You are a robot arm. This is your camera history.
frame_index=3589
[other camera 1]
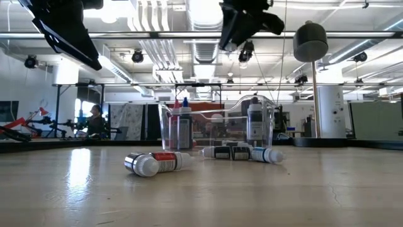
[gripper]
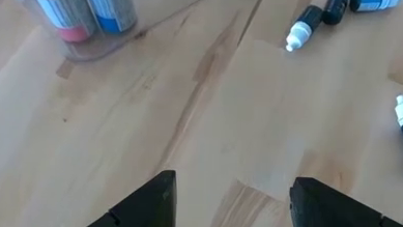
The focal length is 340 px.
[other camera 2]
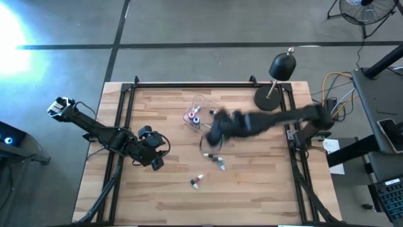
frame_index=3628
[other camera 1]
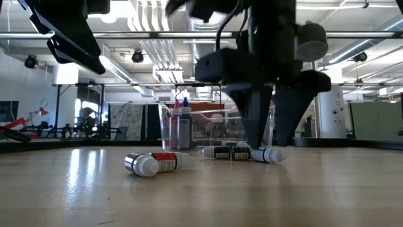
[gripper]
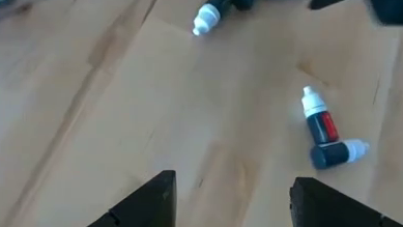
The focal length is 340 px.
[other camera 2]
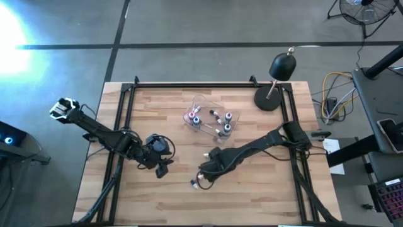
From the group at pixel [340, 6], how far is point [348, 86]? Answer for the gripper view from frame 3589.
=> 7.5 centimetres
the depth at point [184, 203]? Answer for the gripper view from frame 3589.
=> Roughly 25.0 centimetres.
